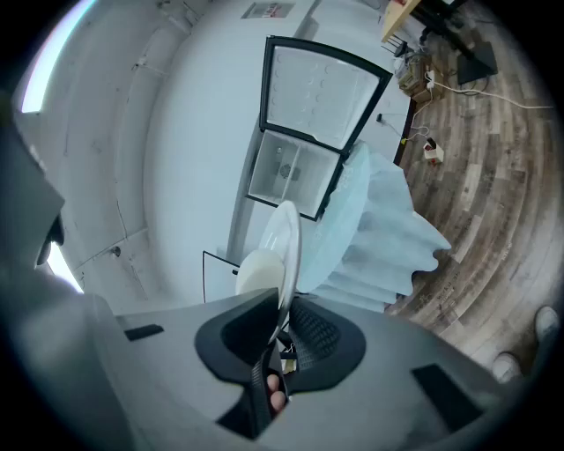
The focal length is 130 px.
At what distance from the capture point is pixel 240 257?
63.74 inches

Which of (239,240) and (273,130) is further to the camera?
(239,240)

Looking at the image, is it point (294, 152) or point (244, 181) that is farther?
point (244, 181)

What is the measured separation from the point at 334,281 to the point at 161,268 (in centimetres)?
291.6

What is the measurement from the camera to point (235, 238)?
151.6 centimetres

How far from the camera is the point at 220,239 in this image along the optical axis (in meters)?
1.421

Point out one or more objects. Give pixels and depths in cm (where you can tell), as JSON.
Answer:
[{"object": "food", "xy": [258, 271]}, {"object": "plate", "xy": [285, 248]}, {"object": "fridge", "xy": [311, 129], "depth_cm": 50.1}]

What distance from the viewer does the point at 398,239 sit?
0.356m

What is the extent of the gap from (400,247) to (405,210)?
122 millimetres

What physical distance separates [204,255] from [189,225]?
0.428 m

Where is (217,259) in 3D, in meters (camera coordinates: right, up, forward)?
(-0.723, -0.399, 1.352)

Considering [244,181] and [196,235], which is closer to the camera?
[244,181]

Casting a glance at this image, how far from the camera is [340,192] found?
57.1 centimetres

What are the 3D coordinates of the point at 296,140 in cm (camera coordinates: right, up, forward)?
(6.8, 41.4, 59.9)

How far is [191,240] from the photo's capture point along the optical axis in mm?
1513

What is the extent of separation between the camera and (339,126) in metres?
0.455

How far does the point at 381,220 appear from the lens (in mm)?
349

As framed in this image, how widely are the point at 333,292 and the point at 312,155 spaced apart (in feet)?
2.545
